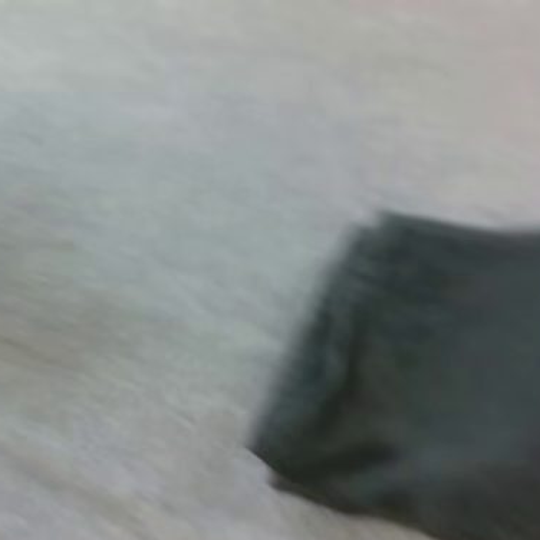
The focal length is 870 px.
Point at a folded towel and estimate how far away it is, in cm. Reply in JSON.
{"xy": [460, 422], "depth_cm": 40.1}
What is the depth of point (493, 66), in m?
0.502
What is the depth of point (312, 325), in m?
0.477
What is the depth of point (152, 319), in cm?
52.5
